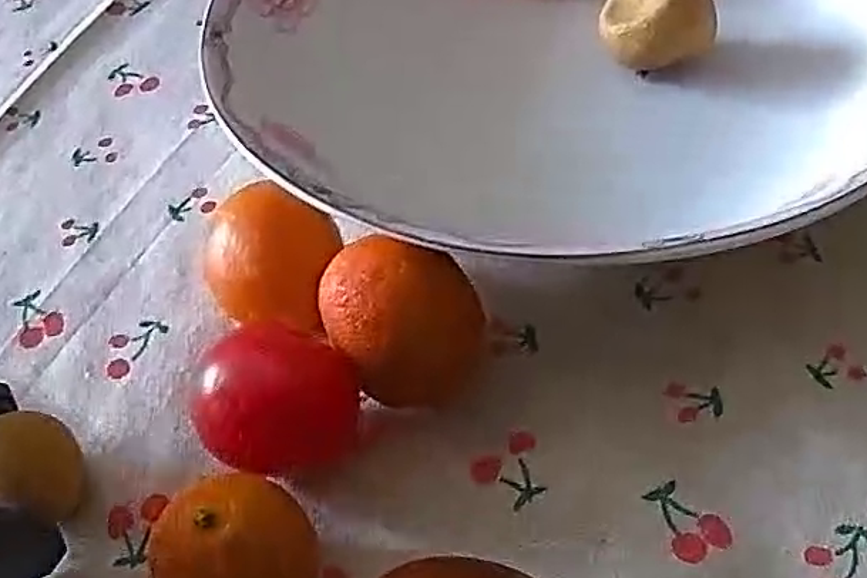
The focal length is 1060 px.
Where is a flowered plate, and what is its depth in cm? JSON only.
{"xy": [453, 104], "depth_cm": 25.5}
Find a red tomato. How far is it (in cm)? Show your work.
Pixel: (278, 400)
Opposite edges: (191, 399), (359, 399)
Apparent span = 359 - 191 = 168 px
Physical span ~ 3.3 cm
Depth = focal length * physical span / apparent span = 1060 * 3.3 / 168 = 20.8 cm
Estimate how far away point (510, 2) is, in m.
0.276
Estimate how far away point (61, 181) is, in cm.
26.7
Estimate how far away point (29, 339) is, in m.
0.238
